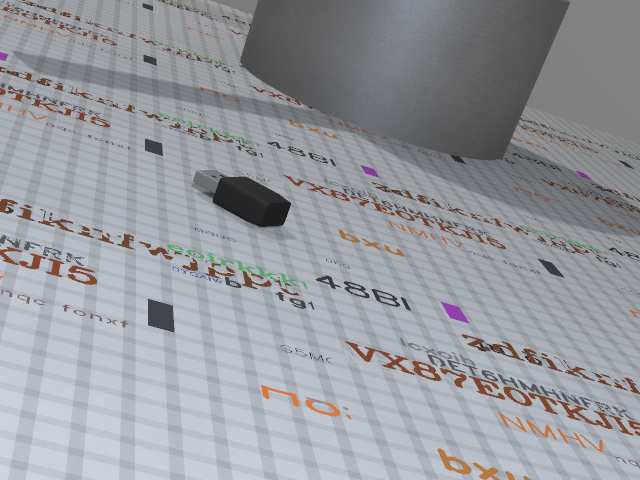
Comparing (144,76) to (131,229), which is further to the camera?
(144,76)

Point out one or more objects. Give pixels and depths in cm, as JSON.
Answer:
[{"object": "USB stick", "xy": [245, 198], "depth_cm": 45.2}]

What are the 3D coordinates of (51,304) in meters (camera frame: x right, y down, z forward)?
(-0.067, 0.016, 0.326)

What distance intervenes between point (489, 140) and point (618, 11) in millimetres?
3226

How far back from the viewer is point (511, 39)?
693 mm

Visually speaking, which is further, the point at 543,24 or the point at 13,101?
the point at 543,24

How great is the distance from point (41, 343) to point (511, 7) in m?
0.440

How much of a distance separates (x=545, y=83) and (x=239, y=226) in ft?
11.703

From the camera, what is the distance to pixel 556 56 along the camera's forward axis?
12.758 feet

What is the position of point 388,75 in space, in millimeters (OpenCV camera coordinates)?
(36, -86, 683)

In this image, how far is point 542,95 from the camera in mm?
3919

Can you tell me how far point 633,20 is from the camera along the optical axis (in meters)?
3.778

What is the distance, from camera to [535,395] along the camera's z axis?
1.271 ft

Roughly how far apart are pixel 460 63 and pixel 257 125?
13.5 cm

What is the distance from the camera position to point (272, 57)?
28.07 inches

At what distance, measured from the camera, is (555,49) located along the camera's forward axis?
3888 mm

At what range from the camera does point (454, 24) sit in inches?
26.63
